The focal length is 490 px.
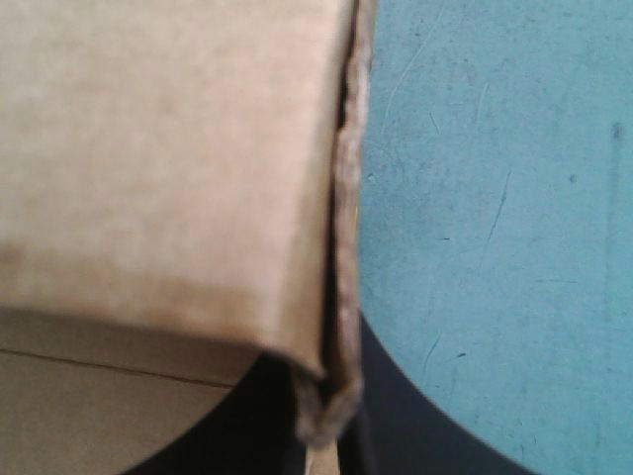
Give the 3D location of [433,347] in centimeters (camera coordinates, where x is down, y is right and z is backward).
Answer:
(6.4, 5.7, -23.5)

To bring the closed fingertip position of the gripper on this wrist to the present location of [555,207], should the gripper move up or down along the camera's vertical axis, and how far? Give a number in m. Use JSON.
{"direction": "up", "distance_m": 0.036}

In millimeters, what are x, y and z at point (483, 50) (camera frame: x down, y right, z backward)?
(-93, 96, -281)

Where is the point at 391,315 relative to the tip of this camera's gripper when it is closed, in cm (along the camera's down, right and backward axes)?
(1.7, 3.6, -11.7)

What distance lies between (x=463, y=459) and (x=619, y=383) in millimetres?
212

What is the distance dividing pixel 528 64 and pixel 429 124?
2.69 inches

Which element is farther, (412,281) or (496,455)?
(412,281)

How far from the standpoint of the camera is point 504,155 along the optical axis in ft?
0.861

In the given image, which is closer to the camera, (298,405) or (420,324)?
(298,405)

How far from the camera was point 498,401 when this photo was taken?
0.228m

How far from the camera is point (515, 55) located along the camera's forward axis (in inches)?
11.02

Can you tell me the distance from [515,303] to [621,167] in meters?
0.094

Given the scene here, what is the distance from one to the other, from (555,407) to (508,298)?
5.2 centimetres

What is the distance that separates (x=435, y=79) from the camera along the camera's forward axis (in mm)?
276

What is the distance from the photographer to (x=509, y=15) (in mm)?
288

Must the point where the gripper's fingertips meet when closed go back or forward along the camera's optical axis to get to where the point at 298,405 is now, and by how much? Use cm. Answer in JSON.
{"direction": "back", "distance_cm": 4.5}

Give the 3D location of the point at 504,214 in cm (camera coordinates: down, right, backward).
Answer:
(0.0, 9.8, -25.3)

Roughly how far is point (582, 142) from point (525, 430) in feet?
0.493

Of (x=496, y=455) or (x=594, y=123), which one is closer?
(x=496, y=455)

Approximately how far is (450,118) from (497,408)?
148 mm

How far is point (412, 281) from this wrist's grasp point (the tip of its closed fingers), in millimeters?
130

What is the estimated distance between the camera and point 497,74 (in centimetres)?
27.6

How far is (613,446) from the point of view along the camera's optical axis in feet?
0.726

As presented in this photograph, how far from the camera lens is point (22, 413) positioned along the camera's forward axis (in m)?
0.217

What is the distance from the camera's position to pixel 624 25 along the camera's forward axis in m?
0.284
